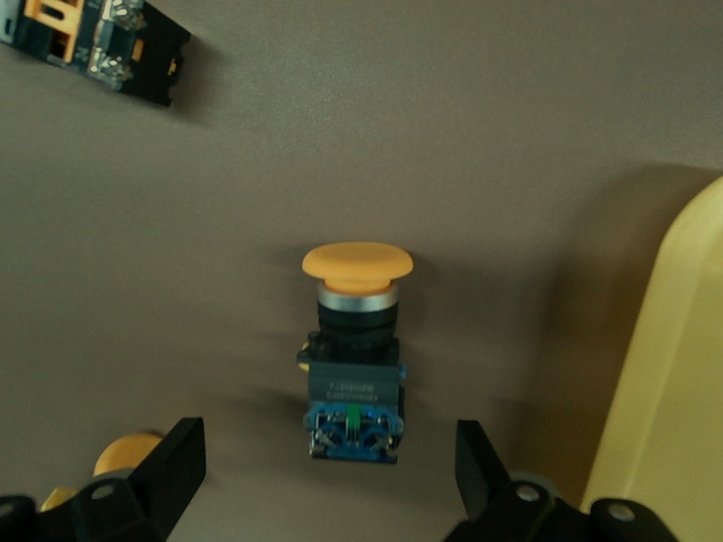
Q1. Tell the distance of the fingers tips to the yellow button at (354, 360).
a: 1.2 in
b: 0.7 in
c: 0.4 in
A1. a

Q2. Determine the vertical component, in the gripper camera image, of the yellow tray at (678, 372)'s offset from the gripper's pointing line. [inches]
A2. Up 0.8 in

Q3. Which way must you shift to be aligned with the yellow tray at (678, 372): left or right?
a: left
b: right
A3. b

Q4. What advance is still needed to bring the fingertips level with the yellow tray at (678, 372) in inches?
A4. 0.4 in

